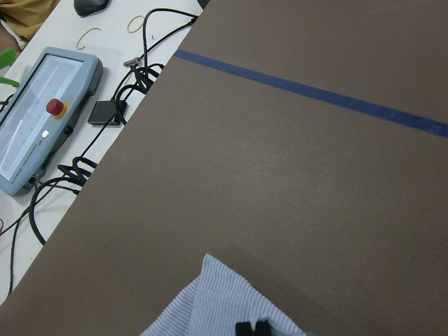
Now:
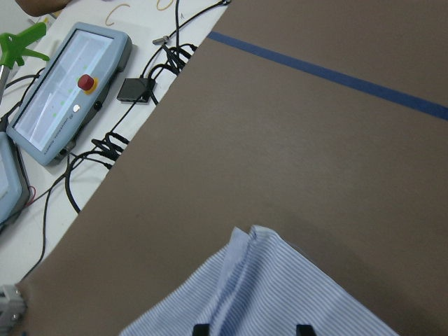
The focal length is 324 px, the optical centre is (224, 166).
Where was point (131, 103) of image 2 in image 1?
[101, 127]
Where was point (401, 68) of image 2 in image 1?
[368, 77]
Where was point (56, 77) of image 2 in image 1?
[25, 103]
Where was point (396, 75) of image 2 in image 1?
[364, 84]
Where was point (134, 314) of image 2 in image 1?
out of view
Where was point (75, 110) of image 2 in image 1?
[44, 136]
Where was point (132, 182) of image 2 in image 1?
[99, 209]
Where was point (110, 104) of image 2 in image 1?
[81, 128]
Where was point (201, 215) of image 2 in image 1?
[171, 241]
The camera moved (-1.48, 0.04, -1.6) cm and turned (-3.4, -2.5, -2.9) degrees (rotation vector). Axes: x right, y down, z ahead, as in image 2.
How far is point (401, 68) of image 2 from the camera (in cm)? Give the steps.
Match in image 1: (368, 77)
Lens distortion: small
With the camera's turn undone = (368, 77) rotated by (3.4, 2.5, 2.9) degrees = (393, 62)
Parallax in x = 393 - 401 = -8 px, too small to triangulate
Estimated depth: about 26.4 cm
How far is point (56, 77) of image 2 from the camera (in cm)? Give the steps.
Match in image 1: (25, 103)
Lens distortion: small
With the camera's turn undone = (25, 103) rotated by (3.4, 2.5, 2.9) degrees = (45, 75)
Parallax in x = 45 - 56 = -11 px
Pixels from centre = 45 - 224 = -179 px
Depth = (focal length * move right - pixels from centre * move ahead) / parallax = (324 * (-1.48) - (-179) * (-1.6)) / (-11) = (-479.52 - 286.4) / (-11) = -765.92 / (-11) = 69.6 cm
